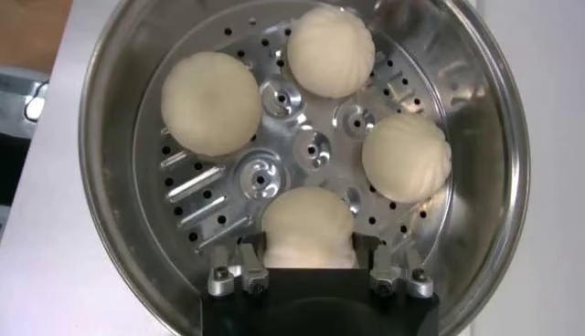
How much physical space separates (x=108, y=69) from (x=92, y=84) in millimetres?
13

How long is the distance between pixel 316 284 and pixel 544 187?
1.182 feet

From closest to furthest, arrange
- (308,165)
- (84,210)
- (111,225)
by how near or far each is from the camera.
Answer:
(111,225) < (308,165) < (84,210)

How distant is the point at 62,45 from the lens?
1.230ft

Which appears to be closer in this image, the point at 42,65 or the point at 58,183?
the point at 58,183

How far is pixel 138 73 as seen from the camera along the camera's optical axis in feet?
0.690

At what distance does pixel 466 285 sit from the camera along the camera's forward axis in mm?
202

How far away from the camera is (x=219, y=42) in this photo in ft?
0.842

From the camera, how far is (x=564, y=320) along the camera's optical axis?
32.7 cm

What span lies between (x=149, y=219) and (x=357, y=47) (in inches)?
7.98

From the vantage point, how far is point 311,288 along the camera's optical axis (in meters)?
0.148

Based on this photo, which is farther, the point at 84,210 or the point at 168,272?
the point at 84,210

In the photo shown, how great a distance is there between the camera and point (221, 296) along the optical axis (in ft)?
0.456

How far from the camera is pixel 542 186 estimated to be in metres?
0.362

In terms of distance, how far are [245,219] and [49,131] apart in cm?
29.2

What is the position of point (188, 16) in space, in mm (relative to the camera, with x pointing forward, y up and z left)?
(235, 120, 85)

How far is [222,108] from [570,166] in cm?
39.2

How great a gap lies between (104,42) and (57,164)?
0.259 m

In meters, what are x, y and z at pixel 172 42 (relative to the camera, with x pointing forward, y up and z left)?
(0.235, 0.100, 0.098)

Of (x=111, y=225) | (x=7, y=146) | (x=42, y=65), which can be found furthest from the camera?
(x=42, y=65)

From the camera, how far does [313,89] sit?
9.78 inches

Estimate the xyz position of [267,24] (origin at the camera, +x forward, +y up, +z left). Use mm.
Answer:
(269, 131, 26)

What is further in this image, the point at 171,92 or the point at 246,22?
the point at 246,22
